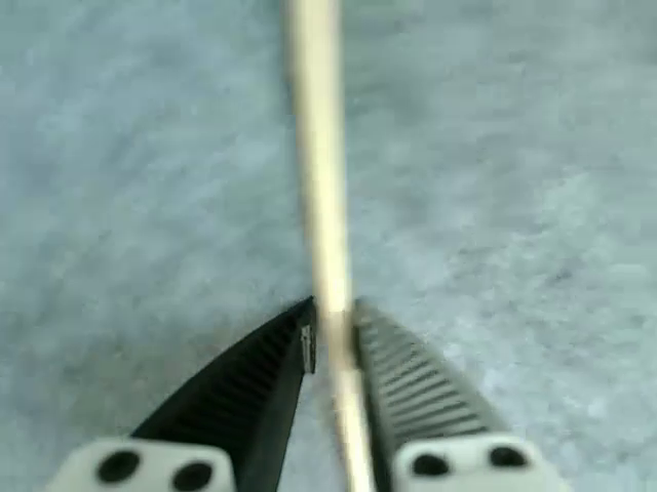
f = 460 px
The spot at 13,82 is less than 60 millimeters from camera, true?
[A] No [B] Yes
[A] No
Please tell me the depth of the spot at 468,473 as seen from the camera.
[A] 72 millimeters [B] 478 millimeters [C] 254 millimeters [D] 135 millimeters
[A] 72 millimeters
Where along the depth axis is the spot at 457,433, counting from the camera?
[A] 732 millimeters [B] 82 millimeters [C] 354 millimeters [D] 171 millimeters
[B] 82 millimeters
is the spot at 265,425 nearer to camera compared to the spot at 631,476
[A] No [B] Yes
[B] Yes
